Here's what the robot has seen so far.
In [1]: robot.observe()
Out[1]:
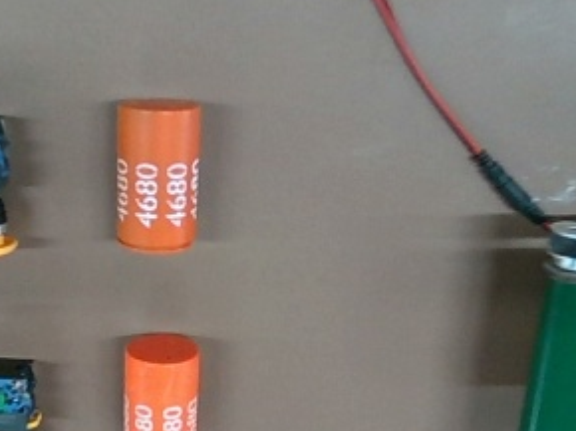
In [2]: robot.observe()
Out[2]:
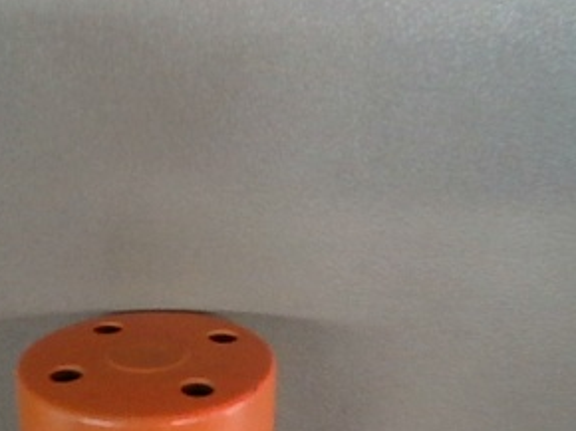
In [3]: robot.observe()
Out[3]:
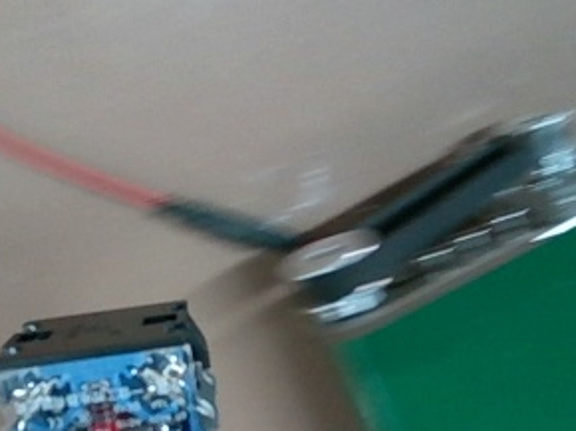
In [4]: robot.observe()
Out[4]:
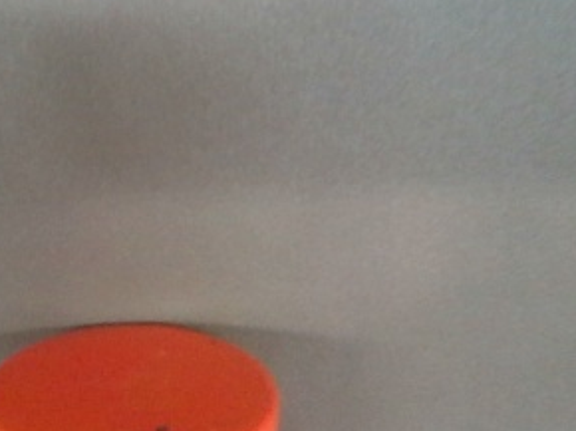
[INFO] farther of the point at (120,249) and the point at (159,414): The point at (120,249)
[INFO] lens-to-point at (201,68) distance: 12.5 centimeters
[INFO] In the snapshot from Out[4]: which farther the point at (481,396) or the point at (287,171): The point at (481,396)
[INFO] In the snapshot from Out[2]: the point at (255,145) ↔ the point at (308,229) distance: 2.0 centimeters
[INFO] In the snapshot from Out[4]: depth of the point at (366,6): 12.8 centimeters
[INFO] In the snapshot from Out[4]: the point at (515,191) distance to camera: 14.3 centimeters
